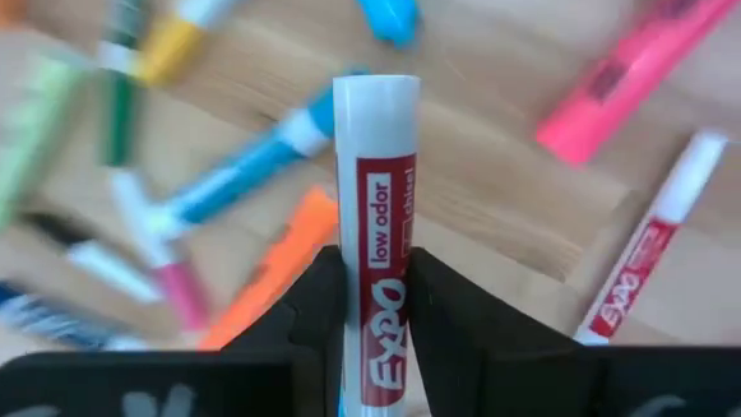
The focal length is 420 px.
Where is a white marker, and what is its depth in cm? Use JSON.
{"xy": [374, 98], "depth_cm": 8.3}
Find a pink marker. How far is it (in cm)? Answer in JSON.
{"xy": [626, 77], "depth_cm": 12.4}
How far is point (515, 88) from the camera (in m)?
0.149
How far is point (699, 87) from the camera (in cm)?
13.3
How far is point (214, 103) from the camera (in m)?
0.185
